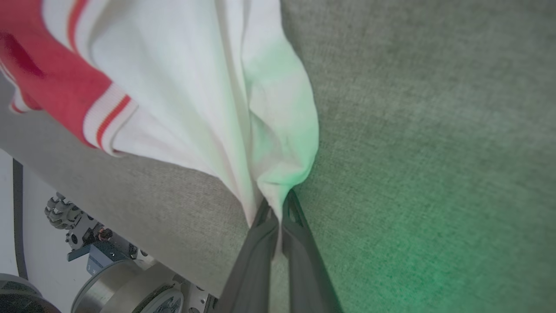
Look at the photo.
When you look at this picture and think about how far things are from the camera, which would you say is nearer, the surface at [486, 102] or the surface at [393, 218]?
Answer:
The surface at [486, 102].
I'd like to know the distance between the surface at [510, 140] and the surface at [479, 107]. Roughly is fine.
Answer:
14 millimetres.
Would you say the surface at [510, 140] sits under 140 millimetres away from the camera? Yes or no?
Answer:
Yes.
how far away is the surface at [393, 218] from the surface at [370, 191]
Roughly is fine.
Answer:
14 millimetres.
